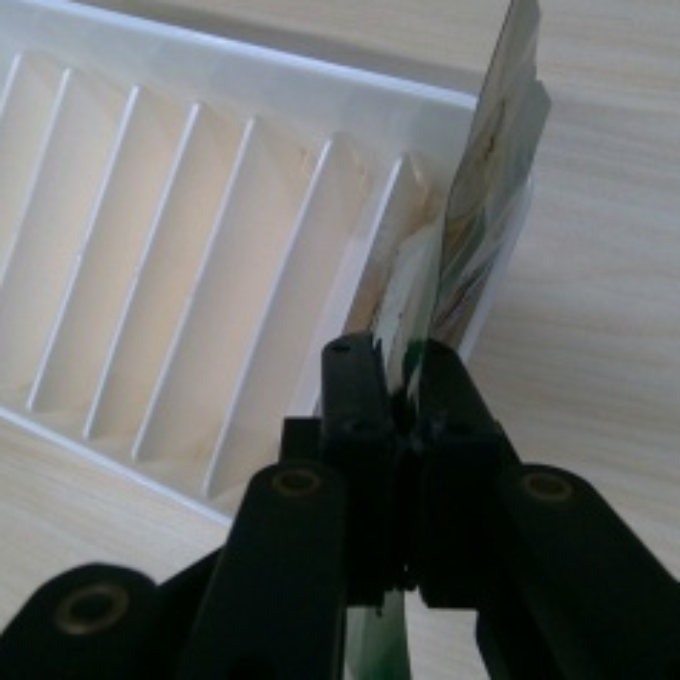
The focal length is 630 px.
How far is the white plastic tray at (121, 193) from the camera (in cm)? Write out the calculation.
Actual size ≈ 14.8 cm
Opposite edges: (50, 436), (178, 29)
Size in pixels = sqrt((178 - 50)^2 + (436 - 29)^2) = 427 px
Depth = focal length * actual size / size in pixels = 630 * 14.8 / 427 = 21.8 cm
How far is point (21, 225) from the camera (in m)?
0.225
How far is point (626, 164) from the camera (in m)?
0.230
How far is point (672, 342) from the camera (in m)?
0.223
